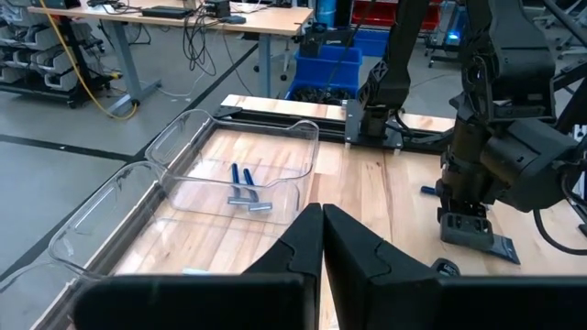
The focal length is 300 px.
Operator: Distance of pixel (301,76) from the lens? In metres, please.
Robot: I'd say 2.504 m.
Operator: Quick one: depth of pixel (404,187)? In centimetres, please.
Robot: Somewhere near 56.2 cm.
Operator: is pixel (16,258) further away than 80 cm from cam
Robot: yes
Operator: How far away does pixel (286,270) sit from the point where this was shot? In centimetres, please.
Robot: Approximately 6.0 cm.
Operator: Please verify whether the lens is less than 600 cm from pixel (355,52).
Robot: yes
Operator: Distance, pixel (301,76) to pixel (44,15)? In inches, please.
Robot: My estimate is 74.6 in.
